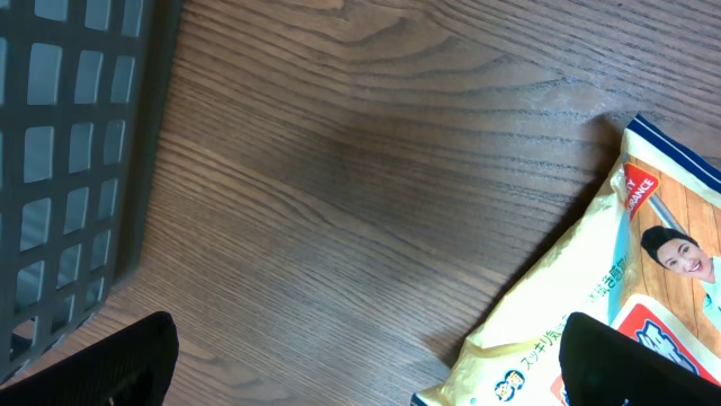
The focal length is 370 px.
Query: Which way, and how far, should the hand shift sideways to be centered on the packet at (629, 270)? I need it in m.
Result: right by 0.140 m
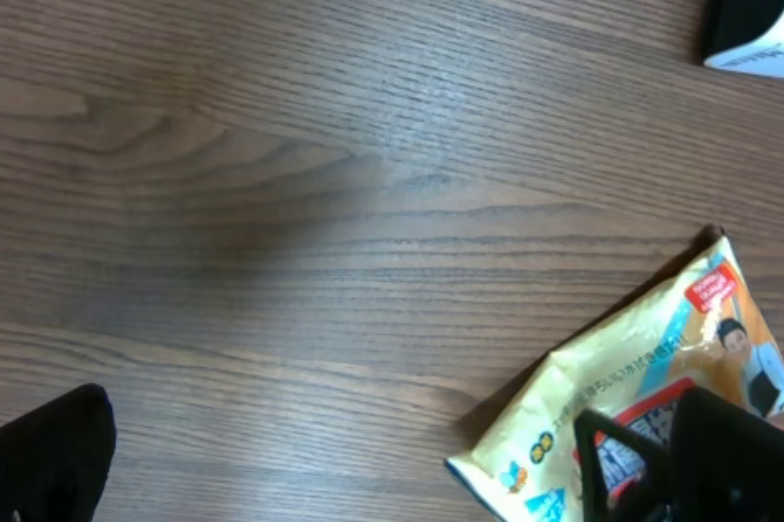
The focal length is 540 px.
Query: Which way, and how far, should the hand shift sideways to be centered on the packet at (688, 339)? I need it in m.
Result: right by 0.188 m
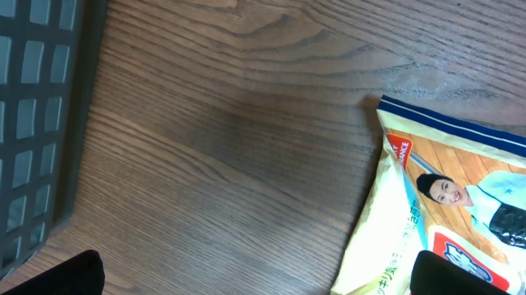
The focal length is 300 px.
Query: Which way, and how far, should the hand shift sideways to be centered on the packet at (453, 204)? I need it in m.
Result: right by 0.144 m
